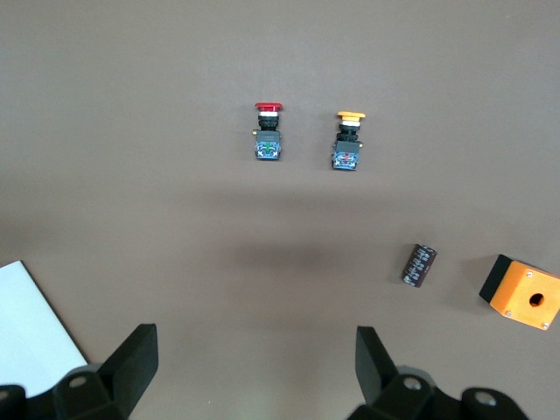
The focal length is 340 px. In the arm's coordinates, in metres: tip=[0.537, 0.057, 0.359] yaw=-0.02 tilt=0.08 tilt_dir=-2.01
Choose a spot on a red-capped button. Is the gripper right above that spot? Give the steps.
Red-capped button: pixel (263, 107)
Spot straight below the gripper: (280, 205)
Error right in the image ~ -0.021 m
Error up in the image ~ 0.143 m
Image right, in the arm's axes = (cos(yaw), sin(yaw)) = (cos(-0.02), sin(-0.02)) = (1.000, -0.020)
Image up, in the arm's axes = (-sin(yaw), cos(yaw)) = (0.020, 1.000)
Move = error right * image right + error up * image up = -0.021 * (1.000, -0.020) + 0.143 * (0.020, 1.000) = (-0.018, 0.143) m
Goal = tip + move = (0.537, 0.057) + (-0.018, 0.143) = (0.519, 0.200) m
Length of the move = sqrt((-0.018)**2 + 0.143**2) = 0.144 m
Lined up (within 0.02 m)? 0.144 >= 0.02, so no
